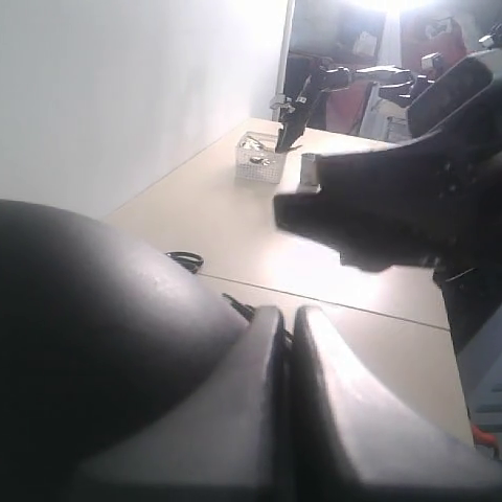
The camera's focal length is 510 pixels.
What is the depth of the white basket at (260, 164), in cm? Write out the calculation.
Real span ~ 11.7 cm
Opposite edges: (237, 153), (285, 161)
Span in pixels = sqrt((285 - 237)**2 + (161 - 153)**2) = 49 px
Distance = focal length * real span / span in pixels = 510 * 11.7 / 49 = 121.8 cm
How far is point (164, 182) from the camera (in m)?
1.16
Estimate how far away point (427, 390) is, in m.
0.63
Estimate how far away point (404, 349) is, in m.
0.70
